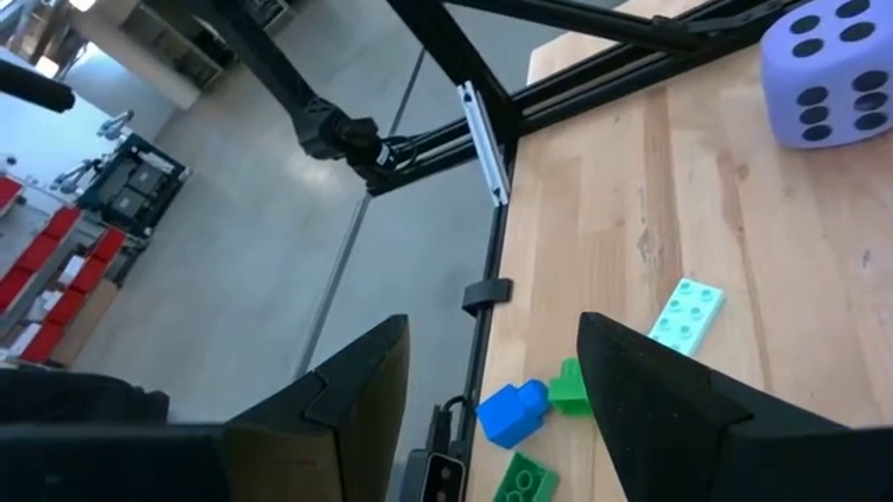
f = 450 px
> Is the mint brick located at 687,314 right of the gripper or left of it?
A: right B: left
A
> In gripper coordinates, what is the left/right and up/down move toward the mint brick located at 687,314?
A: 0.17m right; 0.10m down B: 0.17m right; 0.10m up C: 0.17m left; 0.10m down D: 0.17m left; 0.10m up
A
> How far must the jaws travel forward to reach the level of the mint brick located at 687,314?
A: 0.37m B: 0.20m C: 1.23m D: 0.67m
B
